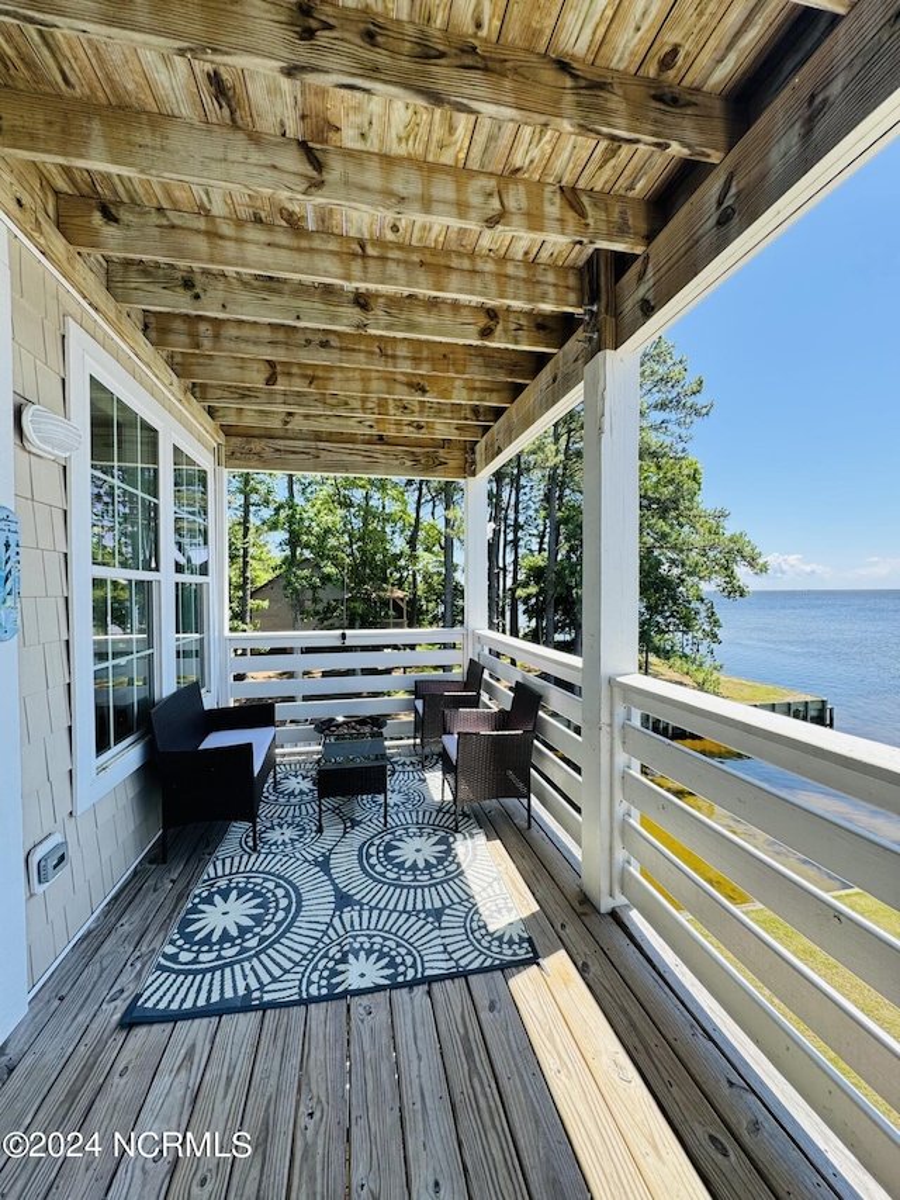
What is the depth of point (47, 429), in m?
1.845
